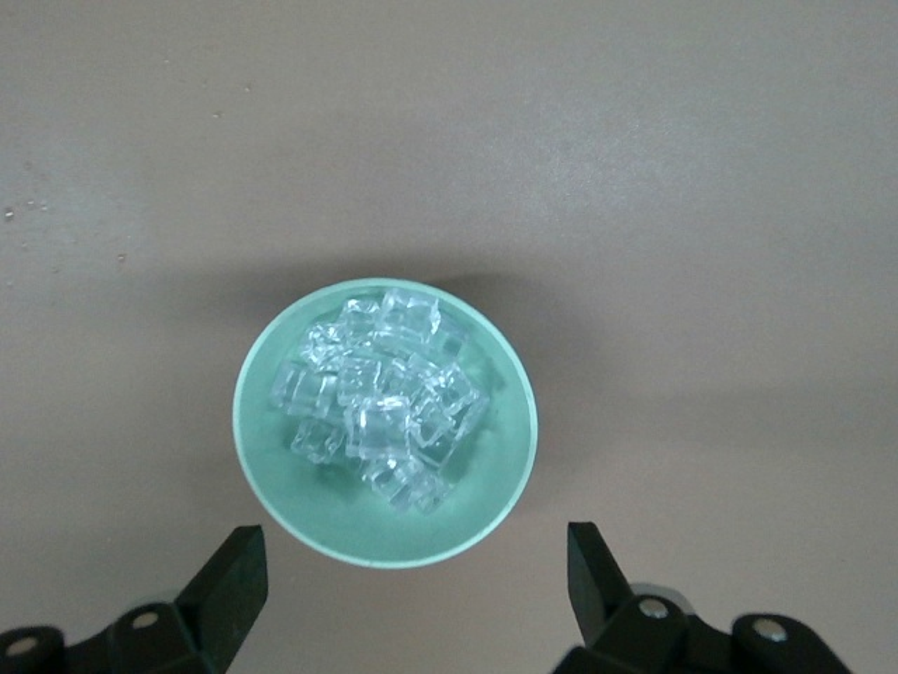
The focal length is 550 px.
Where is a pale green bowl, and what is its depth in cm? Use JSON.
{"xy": [323, 504], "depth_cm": 26.7}
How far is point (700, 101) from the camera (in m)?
0.25
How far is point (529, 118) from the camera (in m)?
0.26
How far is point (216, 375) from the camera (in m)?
0.29
